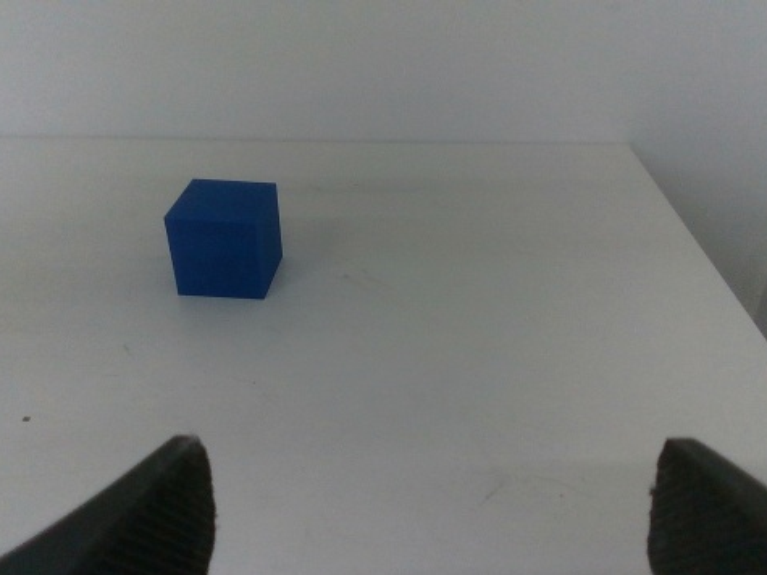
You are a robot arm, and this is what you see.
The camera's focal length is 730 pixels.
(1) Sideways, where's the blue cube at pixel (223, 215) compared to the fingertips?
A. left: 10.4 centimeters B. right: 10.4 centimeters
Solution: A.
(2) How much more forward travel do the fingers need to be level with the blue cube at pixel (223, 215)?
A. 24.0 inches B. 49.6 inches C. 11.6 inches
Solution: C.
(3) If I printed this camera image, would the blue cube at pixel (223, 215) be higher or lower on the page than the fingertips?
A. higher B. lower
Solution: A.
